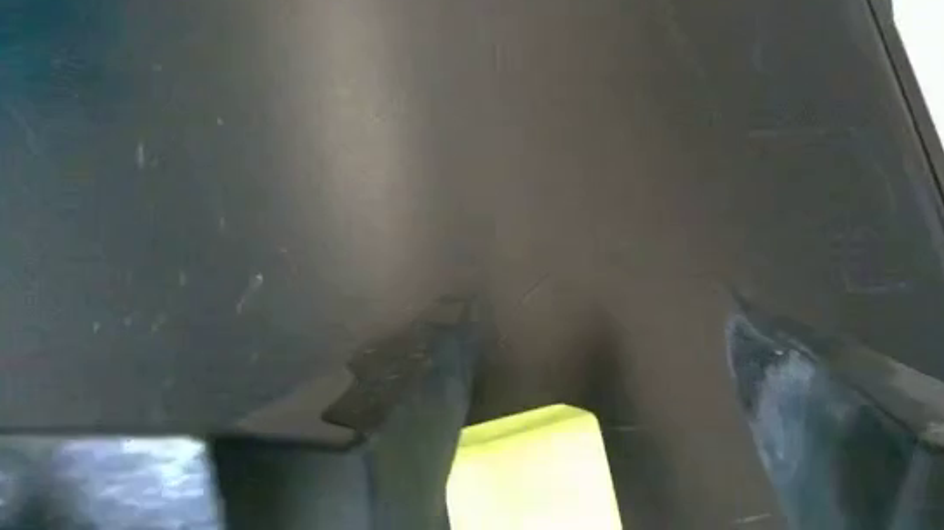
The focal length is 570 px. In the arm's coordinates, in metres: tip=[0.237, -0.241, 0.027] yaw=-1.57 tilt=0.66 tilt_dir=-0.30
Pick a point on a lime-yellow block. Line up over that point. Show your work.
Lime-yellow block: pixel (536, 464)
Going straight down, the gripper lands at: (565, 334)
Offset right in the image ≈ -0.013 m
Offset up in the image ≈ -0.026 m
Image right, in the arm's axes = (cos(yaw), sin(yaw)) = (cos(-1.57), sin(-1.57)) = (0.001, -1.000)
Image up, in the arm's axes = (-sin(yaw), cos(yaw)) = (1.000, 0.001)
Move = offset right * image right + offset up * image up = -0.013 * (0.001, -1.000) + (-0.026) * (1.000, 0.001) = (-0.026, 0.013) m
Target = tip + move = (0.237, -0.241) + (-0.026, 0.013) = (0.211, -0.228) m
Length of the move = sqrt((-0.026)^2 + 0.013^2) = 0.029 m
Lined up already (within 0.02 m)? 0.029 >= 0.02, so no
